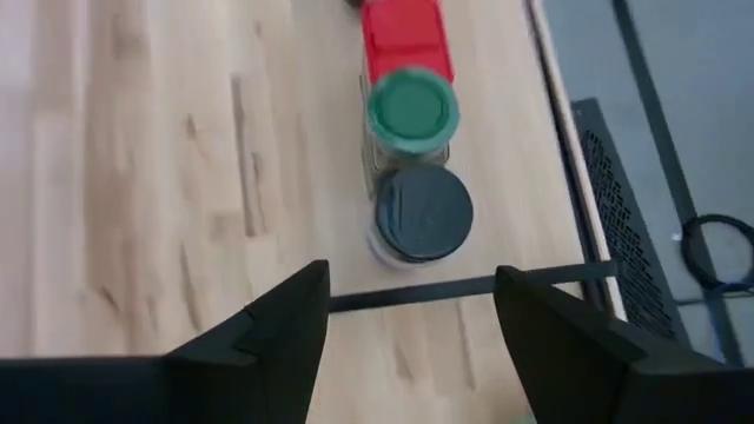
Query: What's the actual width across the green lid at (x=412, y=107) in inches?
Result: 1.7 inches.
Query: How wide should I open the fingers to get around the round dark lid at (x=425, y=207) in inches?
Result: 1.7 inches.
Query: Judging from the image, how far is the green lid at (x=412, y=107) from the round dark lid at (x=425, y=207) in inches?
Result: 2.0 inches.
